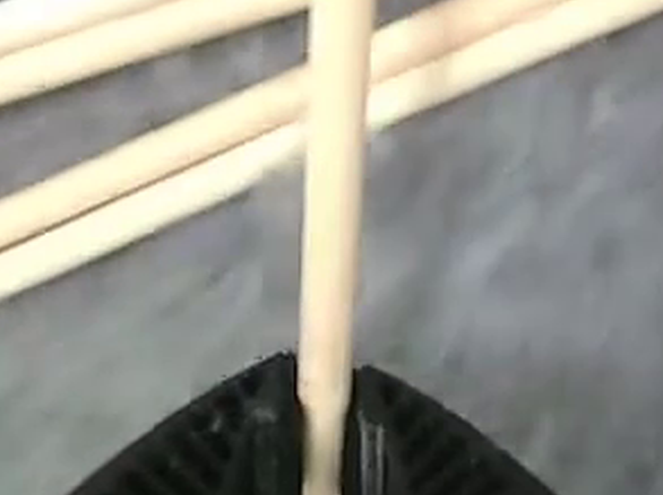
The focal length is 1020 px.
What's the camera's distance to point (x=372, y=240)? -> 133 millimeters
I need the actual distance from point (x=374, y=252) to point (x=250, y=161), not the on-screen one. -> 22 millimeters
Looking at this photo, what's the depth of point (x=250, y=161)? -> 124 millimeters
From the camera, how far is point (x=374, y=252)? -> 134 millimeters
